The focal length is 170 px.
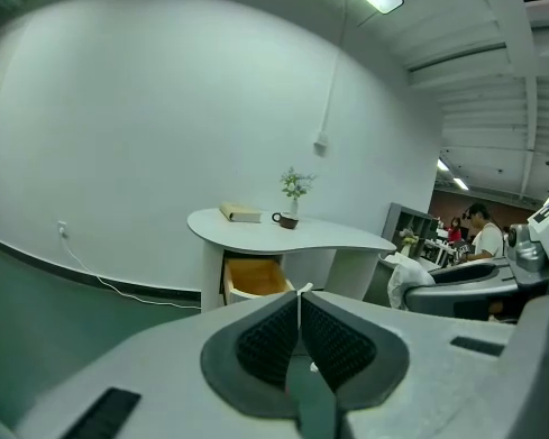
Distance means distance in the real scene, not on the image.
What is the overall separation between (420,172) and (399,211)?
784 mm

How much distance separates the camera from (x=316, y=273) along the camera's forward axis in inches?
55.90

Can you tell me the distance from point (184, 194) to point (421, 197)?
8.539ft

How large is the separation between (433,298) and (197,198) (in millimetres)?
1123

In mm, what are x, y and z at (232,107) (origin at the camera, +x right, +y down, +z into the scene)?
(-274, -692, 930)

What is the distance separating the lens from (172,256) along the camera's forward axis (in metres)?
1.06

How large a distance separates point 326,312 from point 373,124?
172.1cm

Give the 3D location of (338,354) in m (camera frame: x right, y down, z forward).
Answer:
(0.028, 0.065, 0.065)

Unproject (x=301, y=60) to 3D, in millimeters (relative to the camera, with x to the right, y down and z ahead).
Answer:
(162, -1167, 937)

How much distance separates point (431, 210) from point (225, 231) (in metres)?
7.44

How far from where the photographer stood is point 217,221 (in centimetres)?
72.8

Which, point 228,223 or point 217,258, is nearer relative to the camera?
point 217,258

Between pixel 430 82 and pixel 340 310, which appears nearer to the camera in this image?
pixel 340 310

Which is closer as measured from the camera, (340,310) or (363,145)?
(340,310)

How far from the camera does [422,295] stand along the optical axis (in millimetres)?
105

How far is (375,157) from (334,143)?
1.654ft

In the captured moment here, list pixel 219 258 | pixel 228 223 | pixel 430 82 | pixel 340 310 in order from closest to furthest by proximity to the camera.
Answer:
1. pixel 340 310
2. pixel 219 258
3. pixel 228 223
4. pixel 430 82

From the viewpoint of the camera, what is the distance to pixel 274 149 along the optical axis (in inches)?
42.49

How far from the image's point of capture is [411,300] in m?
0.11

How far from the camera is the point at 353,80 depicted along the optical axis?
1084mm

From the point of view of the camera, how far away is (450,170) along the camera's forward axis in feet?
10.36

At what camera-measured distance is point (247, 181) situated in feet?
3.55

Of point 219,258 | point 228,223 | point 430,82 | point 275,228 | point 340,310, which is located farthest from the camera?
point 430,82
